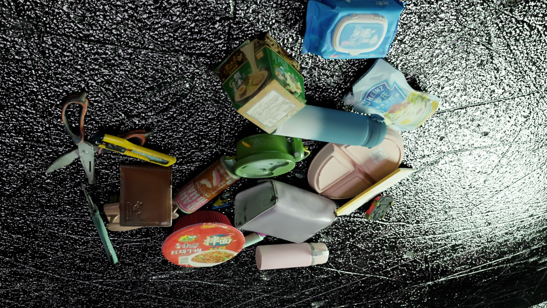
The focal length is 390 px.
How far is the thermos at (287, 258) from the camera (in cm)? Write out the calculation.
Edge pixels: (255, 258), (329, 252)
Physical size across the view: about 20.4 cm
Apparent size = sqrt((329 - 255)^2 + (258 - 252)^2) = 74 px
Depth = focal length * physical size / apparent size = 390 * 20.4 / 74 = 107.5 cm
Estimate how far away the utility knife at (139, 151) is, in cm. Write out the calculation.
Edge pixels: (93, 137), (175, 162)
Physical size across the view: about 15.4 cm
Apparent size = sqrt((175 - 93)^2 + (162 - 137)^2) = 86 px
Depth = focal length * physical size / apparent size = 390 * 15.4 / 86 = 69.8 cm
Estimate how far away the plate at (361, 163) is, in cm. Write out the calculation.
Edge pixels: (307, 176), (404, 151)
Physical size across the view: about 22.4 cm
Apparent size = sqrt((404 - 307)^2 + (176 - 151)^2) = 100 px
Depth = focal length * physical size / apparent size = 390 * 22.4 / 100 = 87.4 cm
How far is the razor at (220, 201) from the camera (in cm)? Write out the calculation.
Edge pixels: (212, 205), (230, 205)
Physical size across the view: about 3.9 cm
Apparent size = 230 - 212 = 18 px
Depth = focal length * physical size / apparent size = 390 * 3.9 / 18 = 84.5 cm
